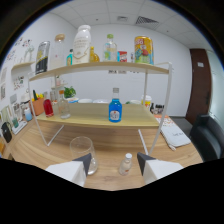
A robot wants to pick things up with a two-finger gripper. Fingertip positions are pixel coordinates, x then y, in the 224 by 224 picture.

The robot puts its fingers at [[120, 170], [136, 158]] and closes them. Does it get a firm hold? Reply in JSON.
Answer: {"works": true}

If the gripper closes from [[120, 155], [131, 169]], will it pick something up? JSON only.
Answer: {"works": true}

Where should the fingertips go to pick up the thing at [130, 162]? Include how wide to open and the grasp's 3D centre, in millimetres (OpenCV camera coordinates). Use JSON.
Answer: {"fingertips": [[120, 155], [132, 169]], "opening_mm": 63, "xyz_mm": [42, 146, 224]}

